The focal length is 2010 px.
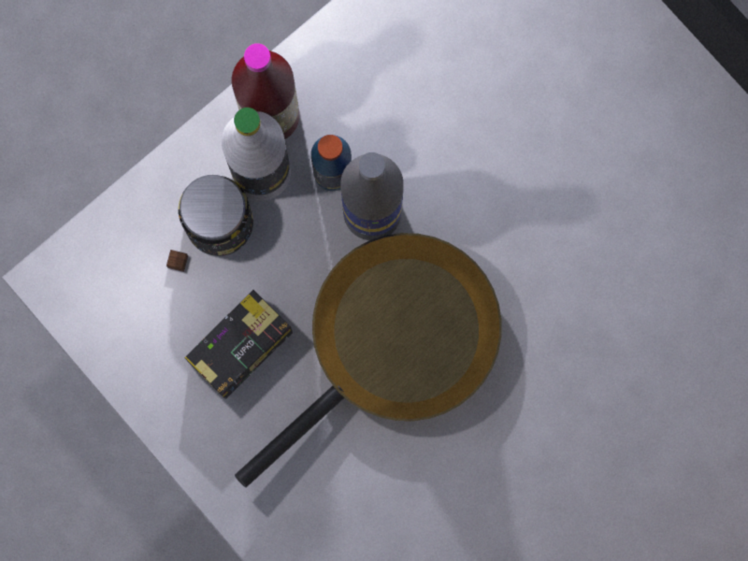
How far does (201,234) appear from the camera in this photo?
247.9 centimetres

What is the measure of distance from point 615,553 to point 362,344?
41.6 centimetres

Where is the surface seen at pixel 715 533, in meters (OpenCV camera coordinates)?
(0.433, 0.320, 2.542)

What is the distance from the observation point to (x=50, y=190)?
3.442m

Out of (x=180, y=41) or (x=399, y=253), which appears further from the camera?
(x=180, y=41)

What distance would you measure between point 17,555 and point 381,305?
106.9 centimetres

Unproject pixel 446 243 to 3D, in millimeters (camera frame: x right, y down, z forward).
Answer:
(92, -47, 2551)

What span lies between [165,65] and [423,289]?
1057 millimetres

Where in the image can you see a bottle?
[256,154]

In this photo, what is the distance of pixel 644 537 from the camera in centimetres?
254.2

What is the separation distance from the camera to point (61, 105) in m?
3.464

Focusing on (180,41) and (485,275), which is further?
(180,41)

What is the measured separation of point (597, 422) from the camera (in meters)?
2.563

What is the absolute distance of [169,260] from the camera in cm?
257.2

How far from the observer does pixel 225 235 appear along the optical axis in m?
2.480

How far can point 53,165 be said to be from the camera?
11.314 ft

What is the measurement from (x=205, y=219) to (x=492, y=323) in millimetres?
388

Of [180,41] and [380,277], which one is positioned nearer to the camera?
[380,277]
